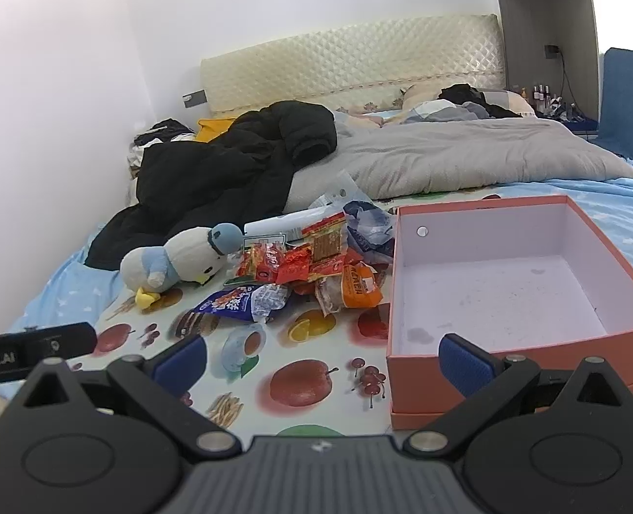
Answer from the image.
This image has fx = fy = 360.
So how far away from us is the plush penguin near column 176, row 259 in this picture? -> Depth: 658 millimeters.
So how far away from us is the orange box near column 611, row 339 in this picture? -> Depth: 239 millimeters.
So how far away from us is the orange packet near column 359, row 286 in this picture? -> Depth: 542 millimeters.
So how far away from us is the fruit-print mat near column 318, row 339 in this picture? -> Depth: 516 millimeters.
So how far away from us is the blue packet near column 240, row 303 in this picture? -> Depth: 585 millimeters.
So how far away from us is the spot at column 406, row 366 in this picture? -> Depth: 300 millimeters.
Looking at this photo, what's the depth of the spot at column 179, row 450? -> 56 millimeters from the camera.
